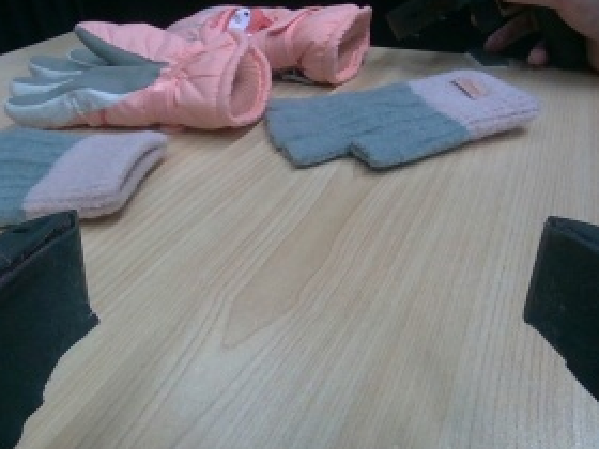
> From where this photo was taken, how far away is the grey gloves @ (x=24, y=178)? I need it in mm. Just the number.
248
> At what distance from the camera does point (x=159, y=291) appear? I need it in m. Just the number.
0.188
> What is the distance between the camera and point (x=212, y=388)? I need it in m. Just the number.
0.151
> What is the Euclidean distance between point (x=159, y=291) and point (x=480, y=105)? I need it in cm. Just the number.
22.8
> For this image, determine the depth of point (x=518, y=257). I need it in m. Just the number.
0.201
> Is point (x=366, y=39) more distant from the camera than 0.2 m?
yes
